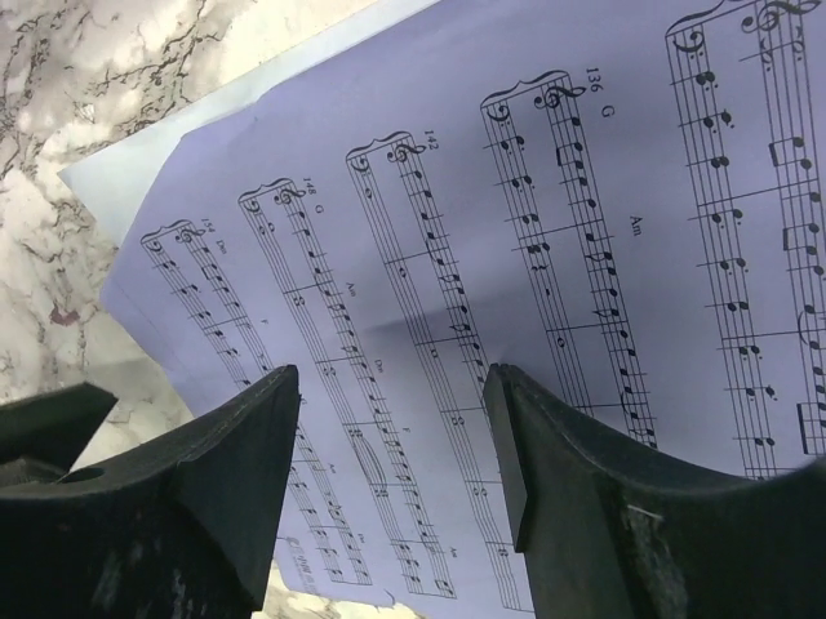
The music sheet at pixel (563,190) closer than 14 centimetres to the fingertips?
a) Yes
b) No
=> a
